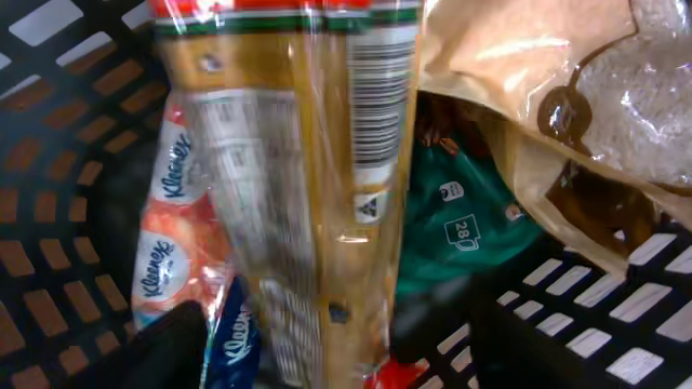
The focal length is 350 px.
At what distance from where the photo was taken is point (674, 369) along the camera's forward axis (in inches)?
4.78

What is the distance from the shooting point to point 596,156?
0.143 metres

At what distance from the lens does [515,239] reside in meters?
0.176

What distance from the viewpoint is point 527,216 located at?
0.562ft

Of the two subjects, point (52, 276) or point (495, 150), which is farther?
point (52, 276)

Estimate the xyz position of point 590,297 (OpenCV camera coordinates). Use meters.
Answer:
(0.122, 0.051, 0.173)

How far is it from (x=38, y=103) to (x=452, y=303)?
0.261 metres

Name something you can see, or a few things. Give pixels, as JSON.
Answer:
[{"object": "clear barcoded packet", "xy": [324, 162]}]

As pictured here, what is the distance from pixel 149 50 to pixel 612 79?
0.714ft

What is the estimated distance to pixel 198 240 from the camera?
0.153 metres

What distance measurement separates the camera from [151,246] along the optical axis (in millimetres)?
156

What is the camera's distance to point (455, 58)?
0.133 m

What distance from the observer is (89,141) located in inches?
8.31

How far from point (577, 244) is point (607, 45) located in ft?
0.256

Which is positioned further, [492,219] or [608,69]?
[492,219]

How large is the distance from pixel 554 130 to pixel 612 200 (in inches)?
2.83

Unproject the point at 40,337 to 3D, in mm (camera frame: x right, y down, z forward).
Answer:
(-145, 67, 165)

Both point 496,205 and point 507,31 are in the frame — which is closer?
point 507,31
